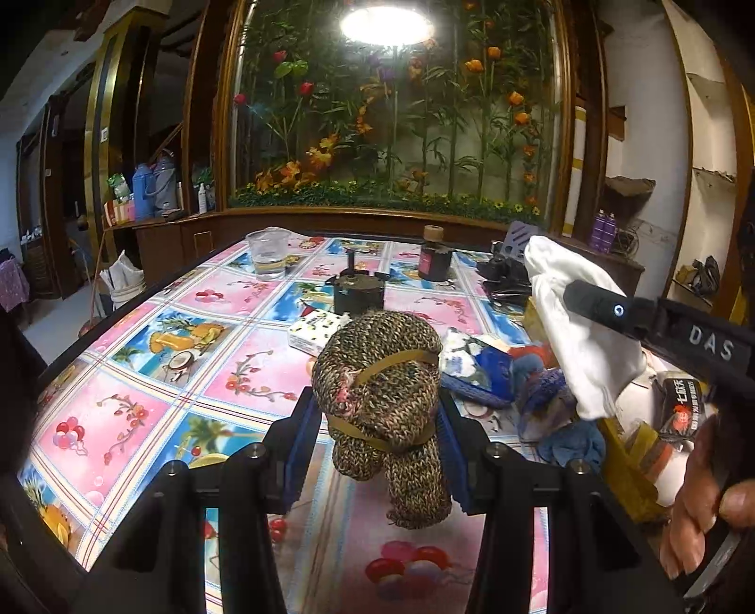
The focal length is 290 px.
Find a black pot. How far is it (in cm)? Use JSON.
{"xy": [358, 291], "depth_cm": 30.5}
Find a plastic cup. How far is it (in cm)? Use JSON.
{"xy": [267, 252], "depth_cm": 44.2}
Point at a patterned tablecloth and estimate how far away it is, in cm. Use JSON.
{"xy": [156, 387], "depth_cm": 21.9}
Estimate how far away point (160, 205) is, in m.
1.275
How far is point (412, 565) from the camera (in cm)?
11.9
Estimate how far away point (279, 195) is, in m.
1.365
